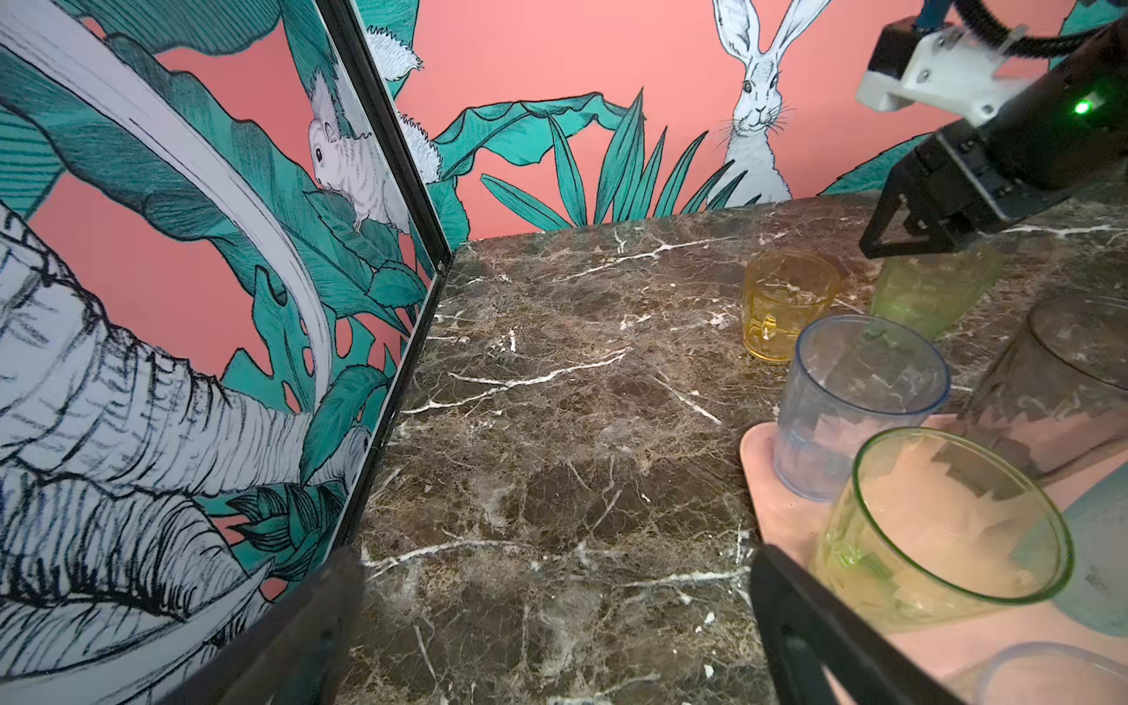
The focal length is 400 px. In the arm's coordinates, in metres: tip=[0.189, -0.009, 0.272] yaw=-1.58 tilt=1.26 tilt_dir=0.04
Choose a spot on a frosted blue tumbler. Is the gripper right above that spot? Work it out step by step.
Frosted blue tumbler: pixel (867, 375)
Where the gripper would land: (606, 700)
Offset right in the image ≈ 0.215 m
Offset up in the image ≈ 0.155 m
Image right, in the arm's axes = (cos(yaw), sin(yaw)) = (cos(-1.58), sin(-1.58)) = (-0.009, -1.000)
Image up, in the arm's axes = (-sin(yaw), cos(yaw)) = (1.000, -0.009)
Move = offset right * image right + offset up * image up = 0.215 * (-0.009, -1.000) + 0.155 * (1.000, -0.009) = (0.153, -0.216) m
Goal = tip + move = (0.189, -0.009) + (0.153, -0.216) = (0.342, -0.225) m
Distance to move = sqrt(0.153^2 + (-0.216)^2) = 0.265 m
Lined up (within 0.02 m)? 0.265 >= 0.02, so no
